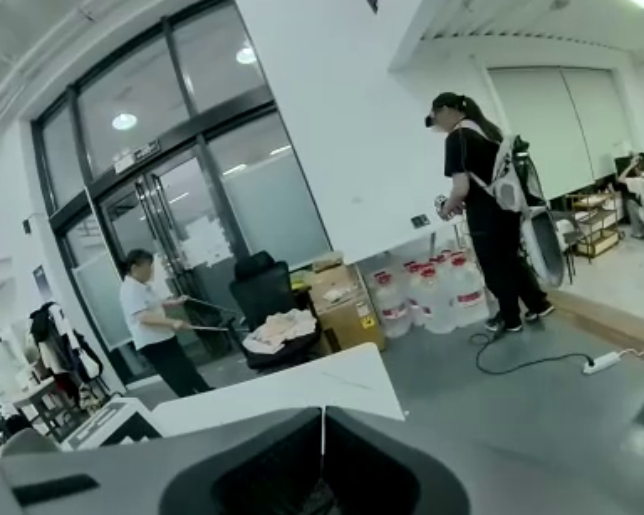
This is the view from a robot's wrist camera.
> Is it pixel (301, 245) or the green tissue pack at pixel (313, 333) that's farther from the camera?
not in view
> What's the depth of pixel (103, 302) in this frame?
roughly 280 cm
